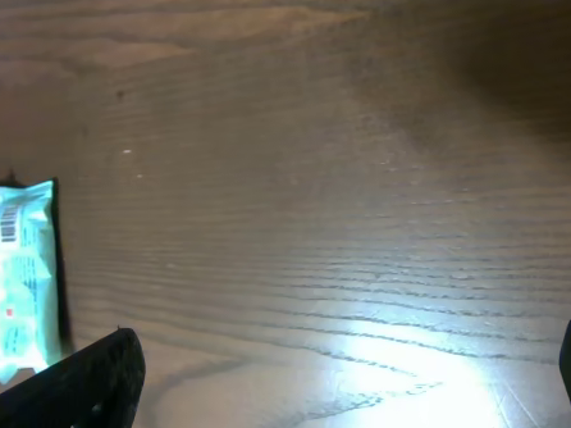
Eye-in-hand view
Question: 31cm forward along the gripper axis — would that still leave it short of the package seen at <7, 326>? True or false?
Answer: false

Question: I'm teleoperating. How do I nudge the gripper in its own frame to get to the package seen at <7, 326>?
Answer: 22.3cm to the left; 11.2cm down; 14.2cm forward

